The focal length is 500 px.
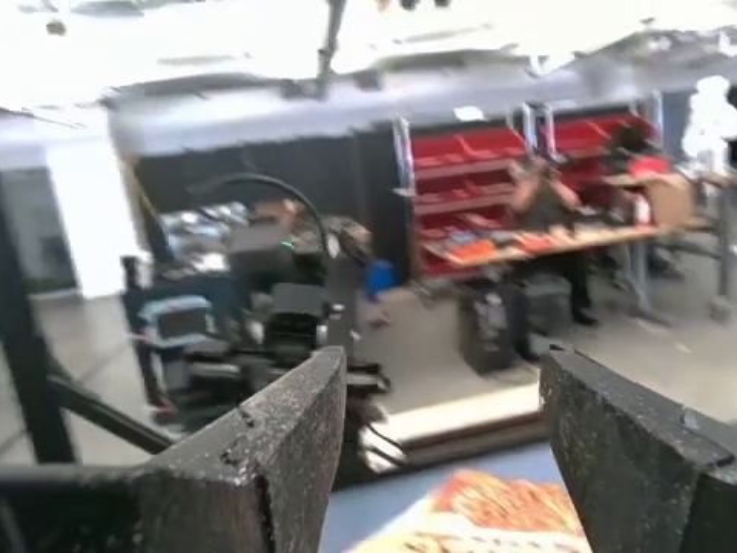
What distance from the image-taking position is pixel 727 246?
9.883ft

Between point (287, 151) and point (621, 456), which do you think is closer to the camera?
point (621, 456)

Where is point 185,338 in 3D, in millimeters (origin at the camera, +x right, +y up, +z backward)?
(-932, -318, -2558)

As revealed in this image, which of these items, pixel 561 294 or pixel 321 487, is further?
pixel 561 294

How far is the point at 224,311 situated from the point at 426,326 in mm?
1723

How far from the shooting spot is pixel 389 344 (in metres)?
3.538

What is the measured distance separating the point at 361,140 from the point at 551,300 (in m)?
2.123

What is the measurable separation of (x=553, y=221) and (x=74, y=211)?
3992 mm

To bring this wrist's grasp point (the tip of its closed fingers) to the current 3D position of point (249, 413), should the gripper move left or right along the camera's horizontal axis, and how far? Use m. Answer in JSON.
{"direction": "left", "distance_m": 0.033}

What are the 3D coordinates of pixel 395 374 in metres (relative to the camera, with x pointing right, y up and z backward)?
(0.168, -0.596, -3.018)

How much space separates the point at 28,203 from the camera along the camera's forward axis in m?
4.368

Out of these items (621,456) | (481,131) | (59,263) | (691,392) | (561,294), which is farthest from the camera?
(59,263)

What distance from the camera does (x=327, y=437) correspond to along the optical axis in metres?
0.086

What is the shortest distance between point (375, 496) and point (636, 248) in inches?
129.88

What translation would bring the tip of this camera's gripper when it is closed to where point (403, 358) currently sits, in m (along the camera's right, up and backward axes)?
(0.217, -0.524, -3.154)

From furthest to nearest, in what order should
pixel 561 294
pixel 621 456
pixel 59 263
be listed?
1. pixel 59 263
2. pixel 561 294
3. pixel 621 456

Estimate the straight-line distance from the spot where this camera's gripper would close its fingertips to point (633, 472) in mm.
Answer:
47

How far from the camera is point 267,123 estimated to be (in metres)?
4.489

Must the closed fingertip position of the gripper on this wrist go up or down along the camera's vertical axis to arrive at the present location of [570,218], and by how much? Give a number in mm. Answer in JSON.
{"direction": "up", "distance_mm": 396}

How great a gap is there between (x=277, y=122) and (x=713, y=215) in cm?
350.1

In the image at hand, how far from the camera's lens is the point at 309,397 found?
78 millimetres

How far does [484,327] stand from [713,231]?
64.87 inches

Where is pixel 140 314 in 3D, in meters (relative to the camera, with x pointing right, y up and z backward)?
(-1.152, -0.191, -2.550)

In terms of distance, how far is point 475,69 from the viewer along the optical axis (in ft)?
15.006

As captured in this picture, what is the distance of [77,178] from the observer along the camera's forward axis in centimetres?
439.0

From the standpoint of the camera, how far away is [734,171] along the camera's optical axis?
290.1 centimetres

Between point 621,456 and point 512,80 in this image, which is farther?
point 512,80
